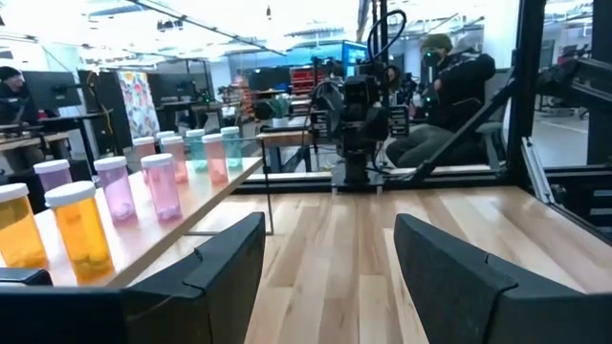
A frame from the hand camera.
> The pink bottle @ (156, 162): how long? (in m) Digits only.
0.059
